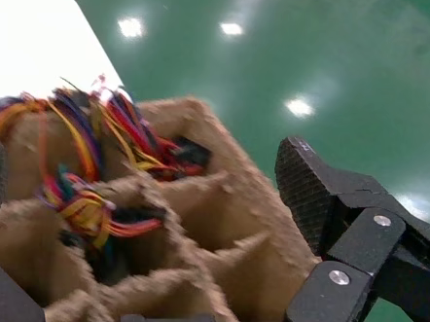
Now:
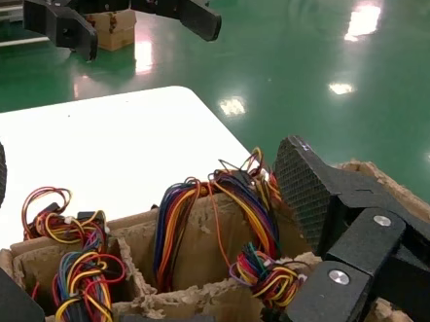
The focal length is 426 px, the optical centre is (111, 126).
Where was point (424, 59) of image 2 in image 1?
[302, 16]
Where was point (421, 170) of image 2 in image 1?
[272, 114]
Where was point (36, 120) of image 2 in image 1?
out of view
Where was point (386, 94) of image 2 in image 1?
[263, 42]
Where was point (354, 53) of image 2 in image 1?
out of view
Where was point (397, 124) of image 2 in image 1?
[265, 70]
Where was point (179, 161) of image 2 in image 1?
[46, 73]
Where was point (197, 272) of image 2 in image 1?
[19, 189]
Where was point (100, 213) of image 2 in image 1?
out of view
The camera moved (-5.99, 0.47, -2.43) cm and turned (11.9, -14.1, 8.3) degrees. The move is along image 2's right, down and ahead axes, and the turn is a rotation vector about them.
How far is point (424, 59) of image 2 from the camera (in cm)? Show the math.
In image 1: (302, 16)
Lens distortion: small
With the camera's turn undone = (302, 16) rotated by (-11.9, 14.1, -8.3) degrees = (420, 60)
Shift in x = 420 − 424 = -4 px, too small to triangulate
Depth by eye ≈ 256.0 cm
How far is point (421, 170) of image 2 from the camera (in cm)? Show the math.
In image 1: (272, 114)
Lens distortion: small
With the camera's turn undone = (272, 114) rotated by (-11.9, 14.1, -8.3) degrees = (412, 173)
Shift in x = 412 − 421 = -9 px, too small to triangulate
Depth by eye ≈ 173.8 cm
